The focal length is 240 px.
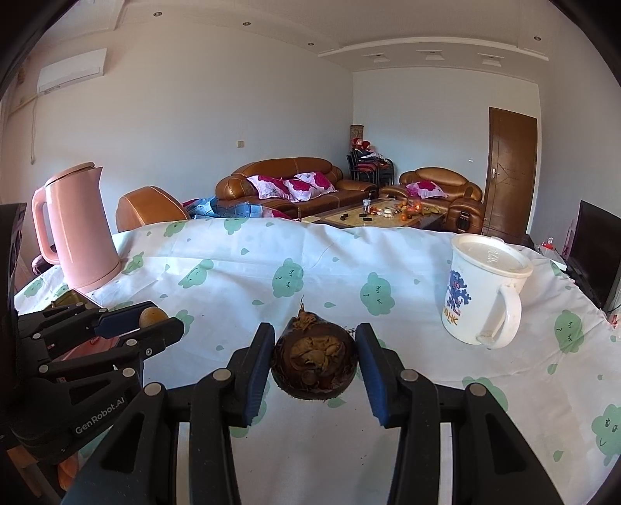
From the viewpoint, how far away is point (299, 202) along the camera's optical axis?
2.428m

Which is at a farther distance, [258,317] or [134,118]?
[134,118]

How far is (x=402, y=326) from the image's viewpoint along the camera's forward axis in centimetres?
24.3

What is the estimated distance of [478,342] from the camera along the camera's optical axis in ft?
0.657

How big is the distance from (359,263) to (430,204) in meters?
2.787

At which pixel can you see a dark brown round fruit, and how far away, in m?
[314,361], 0.098 m

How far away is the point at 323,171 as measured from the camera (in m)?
3.310

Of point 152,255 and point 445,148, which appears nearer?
point 152,255

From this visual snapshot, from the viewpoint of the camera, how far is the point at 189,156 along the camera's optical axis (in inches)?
84.57

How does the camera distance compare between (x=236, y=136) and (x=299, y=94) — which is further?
(x=299, y=94)

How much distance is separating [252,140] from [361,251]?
295.9 centimetres

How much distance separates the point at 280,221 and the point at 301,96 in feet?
11.889

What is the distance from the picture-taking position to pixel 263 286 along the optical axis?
1.027 feet

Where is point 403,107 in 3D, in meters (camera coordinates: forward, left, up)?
(3.265, -1.575, 2.800)

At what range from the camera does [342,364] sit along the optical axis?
0.331 feet

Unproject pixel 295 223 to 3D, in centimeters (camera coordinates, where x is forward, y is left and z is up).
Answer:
(36.4, 2.7, 6.8)

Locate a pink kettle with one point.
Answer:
(80, 229)

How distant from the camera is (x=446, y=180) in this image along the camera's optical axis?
116.68 inches

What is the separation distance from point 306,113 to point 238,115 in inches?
47.32
